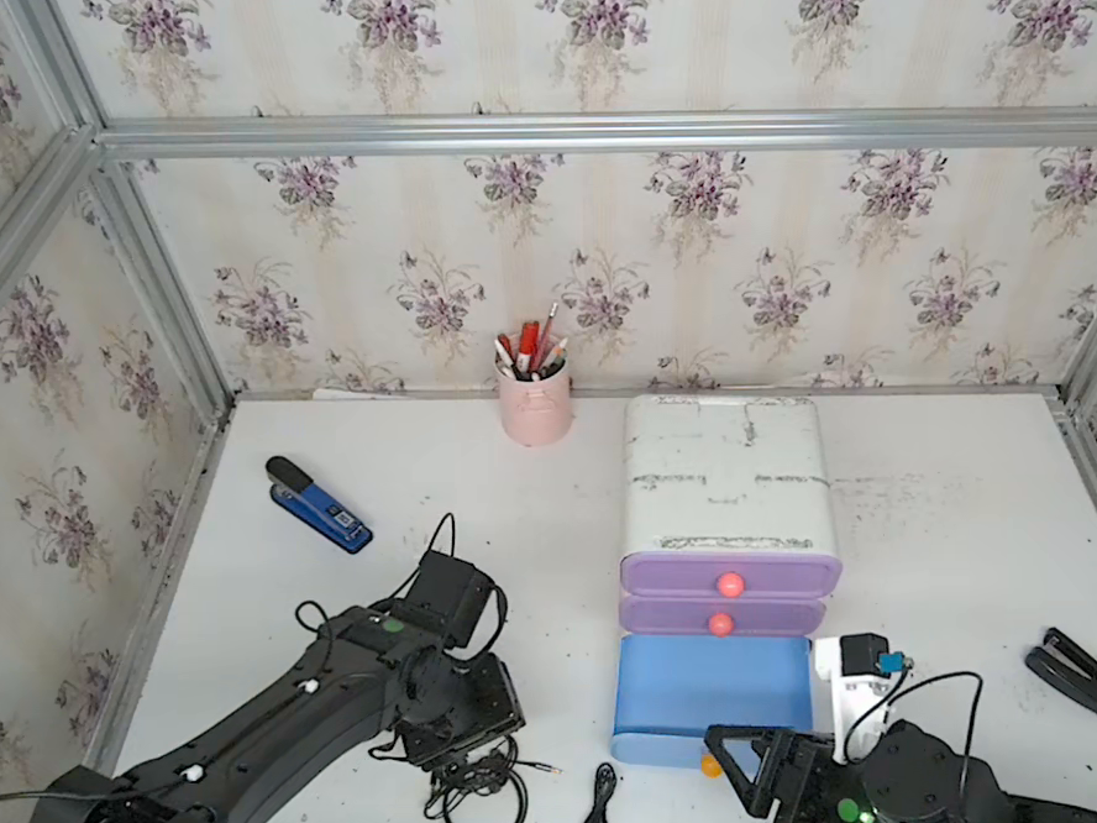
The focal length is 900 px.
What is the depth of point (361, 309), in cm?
116.8
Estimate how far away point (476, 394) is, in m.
1.26
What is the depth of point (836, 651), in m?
0.66
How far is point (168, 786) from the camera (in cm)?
46.1
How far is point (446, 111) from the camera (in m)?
0.97
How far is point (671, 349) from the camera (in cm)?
122.7
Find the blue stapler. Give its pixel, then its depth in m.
(293, 489), 1.072 m
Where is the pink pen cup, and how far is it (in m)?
(537, 414), 1.136 m
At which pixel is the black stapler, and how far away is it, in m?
(1060, 660), 0.953 m
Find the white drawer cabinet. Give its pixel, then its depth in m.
(703, 471), 0.850 m
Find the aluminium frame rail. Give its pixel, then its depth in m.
(518, 136), 0.981 m
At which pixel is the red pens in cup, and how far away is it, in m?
(528, 358), 1.135 m
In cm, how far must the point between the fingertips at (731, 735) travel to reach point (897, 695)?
14.7
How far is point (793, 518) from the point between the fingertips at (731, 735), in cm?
21.9
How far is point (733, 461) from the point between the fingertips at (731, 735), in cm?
26.6
